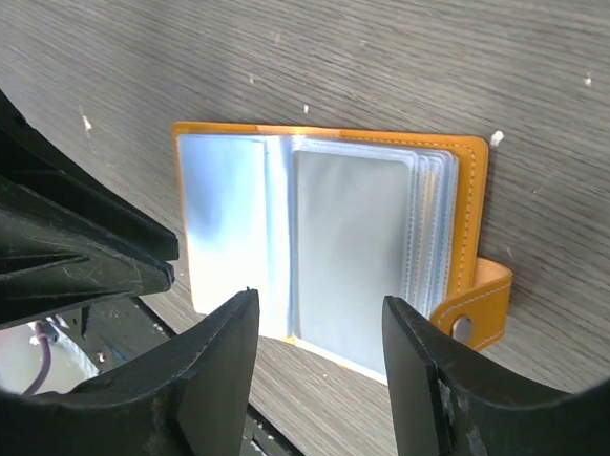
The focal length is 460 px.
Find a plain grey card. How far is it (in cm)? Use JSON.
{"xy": [351, 189], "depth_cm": 17.2}
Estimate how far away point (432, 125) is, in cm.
15.8
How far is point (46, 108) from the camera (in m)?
0.34
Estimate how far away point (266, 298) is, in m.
0.22
